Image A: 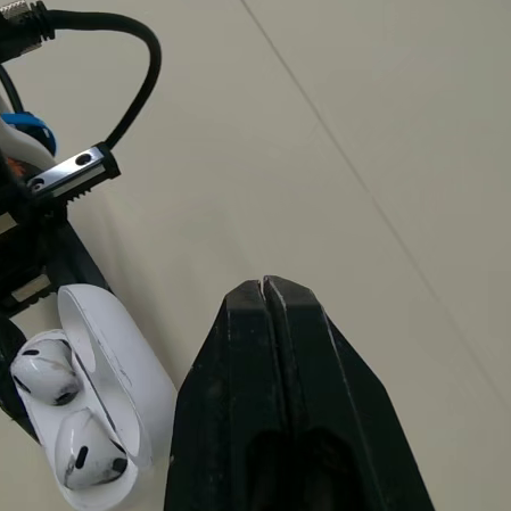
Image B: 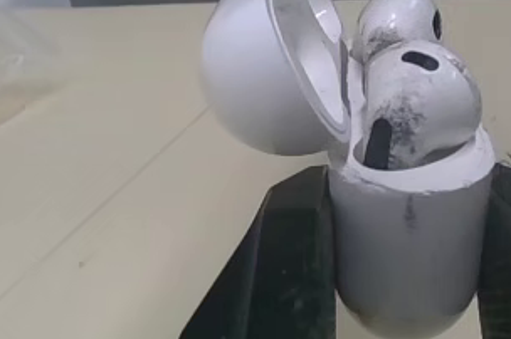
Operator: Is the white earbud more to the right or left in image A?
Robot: left
